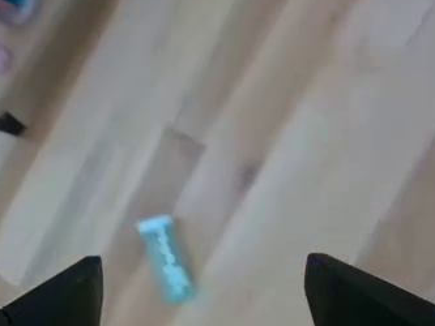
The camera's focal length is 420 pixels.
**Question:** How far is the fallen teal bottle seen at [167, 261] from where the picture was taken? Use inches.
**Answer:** 12.5

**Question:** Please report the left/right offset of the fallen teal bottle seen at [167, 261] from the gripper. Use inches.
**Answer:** left by 0.3

